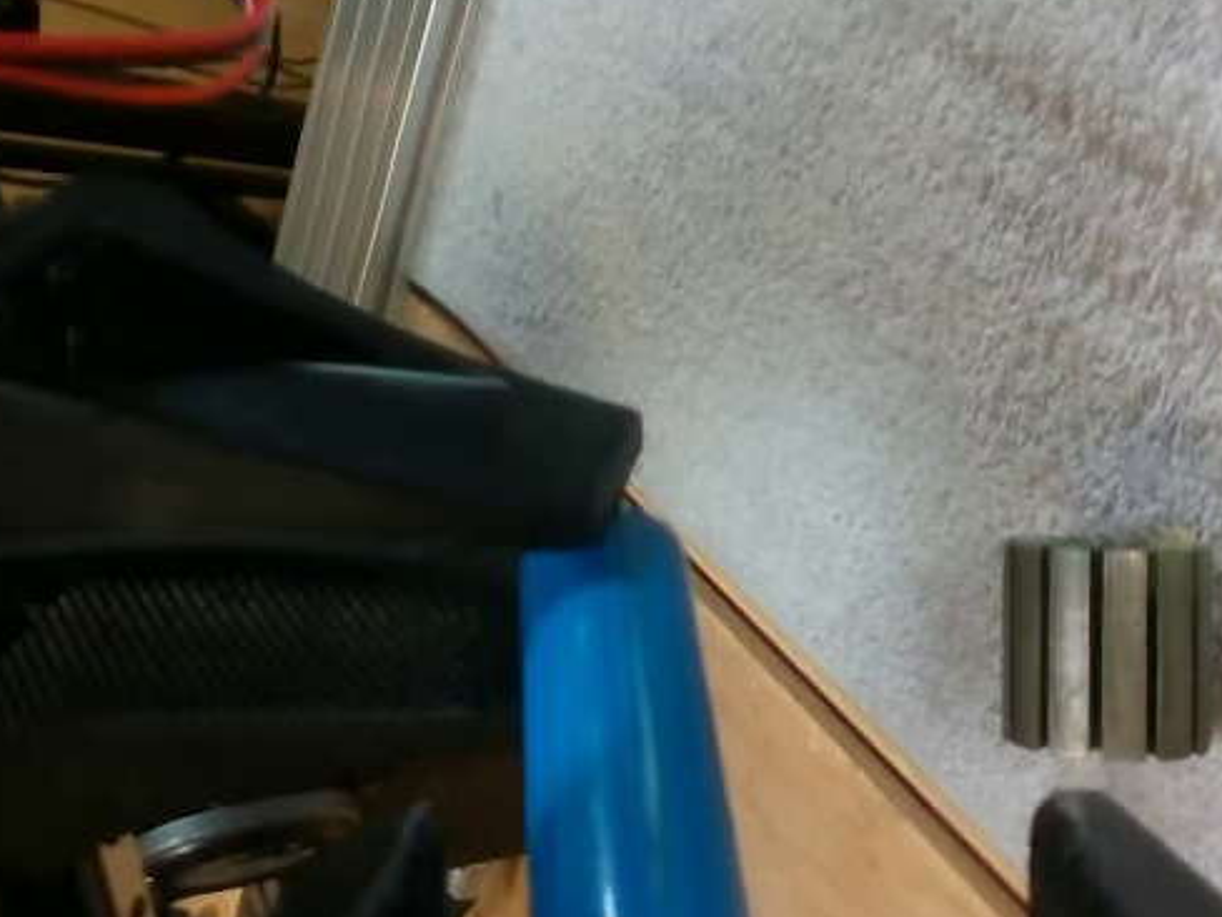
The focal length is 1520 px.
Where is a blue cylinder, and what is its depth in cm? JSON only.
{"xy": [622, 810], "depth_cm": 12.8}
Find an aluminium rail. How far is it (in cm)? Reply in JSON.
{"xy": [409, 71], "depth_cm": 54.8}
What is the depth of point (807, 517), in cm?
40.3
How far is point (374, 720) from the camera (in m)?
0.164
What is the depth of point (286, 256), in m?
0.613
